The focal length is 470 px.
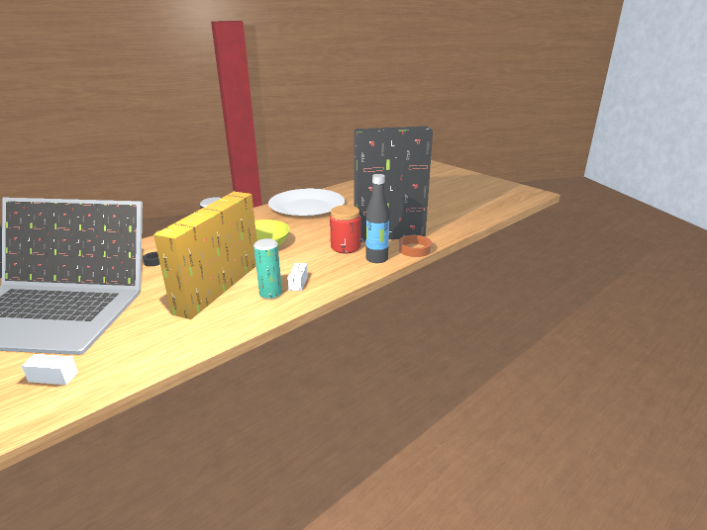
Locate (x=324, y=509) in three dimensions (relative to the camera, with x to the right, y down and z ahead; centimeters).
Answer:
(-8.5, 72.0, 139.8)

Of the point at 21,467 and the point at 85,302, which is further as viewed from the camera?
the point at 21,467

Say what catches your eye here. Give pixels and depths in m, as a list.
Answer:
- can [267, 268]: 1.057 m
- box [297, 277]: 1.113 m
- plate [306, 202]: 1.647 m

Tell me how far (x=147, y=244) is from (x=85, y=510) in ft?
2.641

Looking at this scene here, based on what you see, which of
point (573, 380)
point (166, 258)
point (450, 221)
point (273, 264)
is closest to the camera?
point (166, 258)

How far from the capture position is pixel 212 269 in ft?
3.500

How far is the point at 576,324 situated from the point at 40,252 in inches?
83.05

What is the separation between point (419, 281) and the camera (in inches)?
101.14

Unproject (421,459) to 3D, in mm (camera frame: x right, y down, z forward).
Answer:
(223, 637, 1549)

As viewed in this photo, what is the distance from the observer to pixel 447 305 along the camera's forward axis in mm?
2359

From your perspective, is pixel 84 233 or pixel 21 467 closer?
pixel 84 233

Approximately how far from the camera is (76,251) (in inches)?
44.29

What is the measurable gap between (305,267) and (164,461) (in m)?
0.898

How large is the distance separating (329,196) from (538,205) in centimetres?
73.0

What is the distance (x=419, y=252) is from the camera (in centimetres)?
127.6

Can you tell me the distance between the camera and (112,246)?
43.98 inches

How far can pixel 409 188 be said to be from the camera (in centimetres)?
131.4

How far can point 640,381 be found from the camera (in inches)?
73.29
